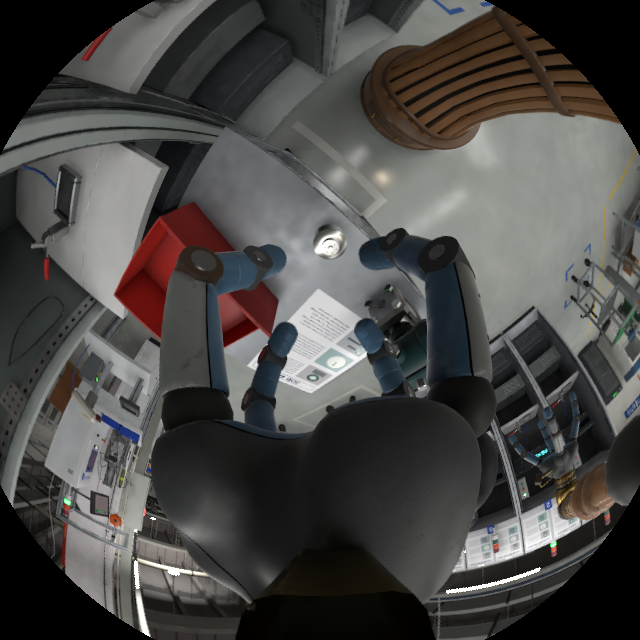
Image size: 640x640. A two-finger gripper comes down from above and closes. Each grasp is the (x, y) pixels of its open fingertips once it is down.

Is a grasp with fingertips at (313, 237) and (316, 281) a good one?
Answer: No

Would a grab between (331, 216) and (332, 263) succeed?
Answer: Yes

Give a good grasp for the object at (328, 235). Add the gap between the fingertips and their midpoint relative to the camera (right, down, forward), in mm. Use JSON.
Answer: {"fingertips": [[306, 244], [351, 237]], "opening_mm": 69, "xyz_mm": [14, -120, 315]}

